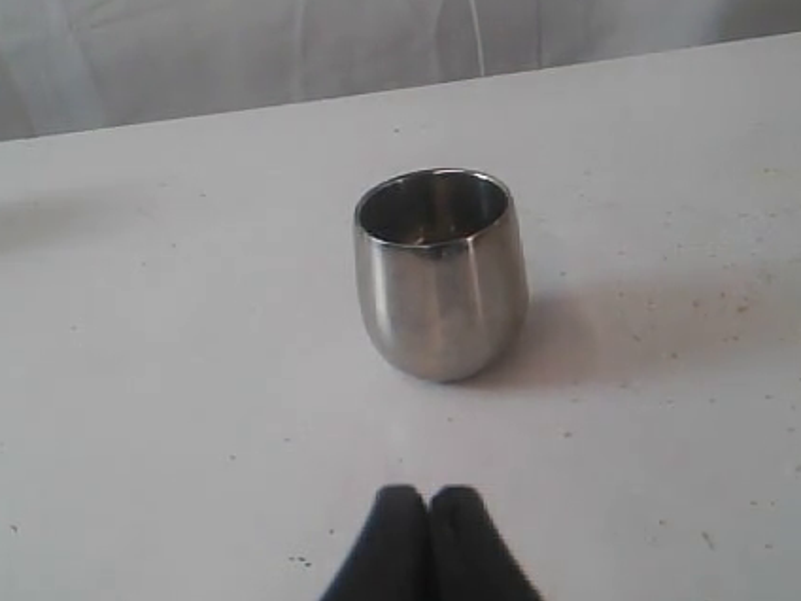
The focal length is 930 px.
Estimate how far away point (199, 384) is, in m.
0.421
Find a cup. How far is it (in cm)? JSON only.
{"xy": [441, 274], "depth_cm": 36.1}
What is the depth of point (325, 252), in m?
0.514
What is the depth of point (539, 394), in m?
0.387
